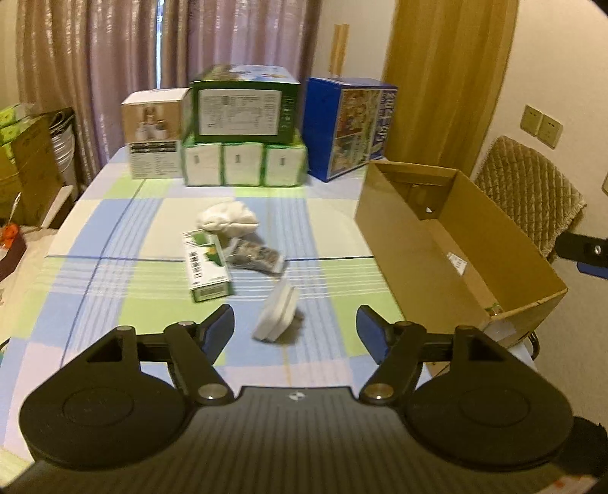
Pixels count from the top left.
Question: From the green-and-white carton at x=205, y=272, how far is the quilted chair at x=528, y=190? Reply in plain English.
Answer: About 35.9 in.

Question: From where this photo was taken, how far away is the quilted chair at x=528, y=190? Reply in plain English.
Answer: Roughly 25.9 in.

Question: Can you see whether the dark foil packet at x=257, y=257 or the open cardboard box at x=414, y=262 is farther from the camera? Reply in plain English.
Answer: The more distant is the dark foil packet.

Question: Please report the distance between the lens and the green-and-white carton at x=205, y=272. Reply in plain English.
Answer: Somewhere near 14.2 in.

